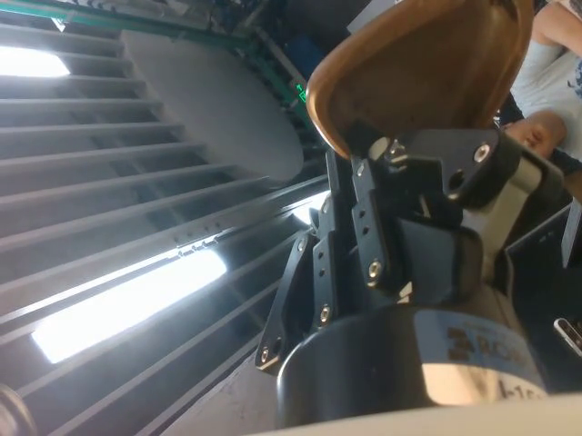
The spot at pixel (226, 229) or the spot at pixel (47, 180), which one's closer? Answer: The nearer one is the spot at pixel (47, 180).
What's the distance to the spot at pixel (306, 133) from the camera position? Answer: 15.5 feet.
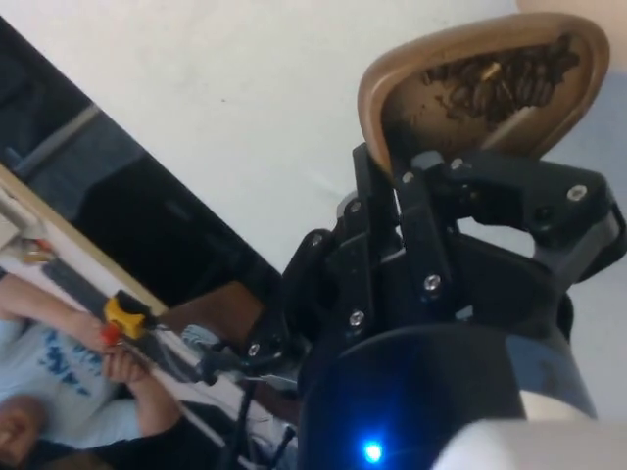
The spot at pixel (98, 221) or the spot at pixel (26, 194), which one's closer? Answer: The nearer one is the spot at pixel (26, 194).
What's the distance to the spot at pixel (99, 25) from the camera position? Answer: 1.8 feet.
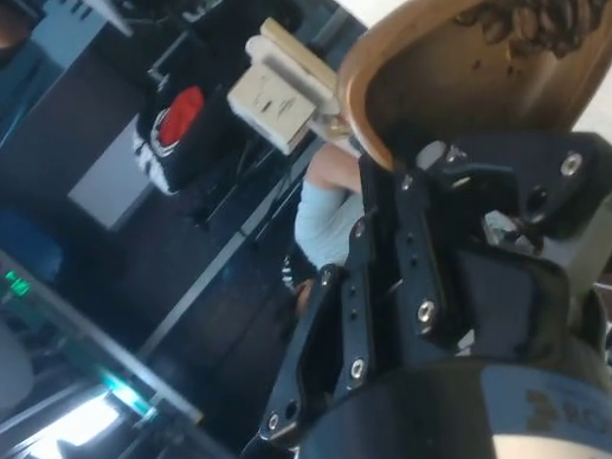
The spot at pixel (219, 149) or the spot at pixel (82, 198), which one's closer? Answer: The nearer one is the spot at pixel (219, 149).
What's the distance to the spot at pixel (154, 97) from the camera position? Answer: 9.2 feet.
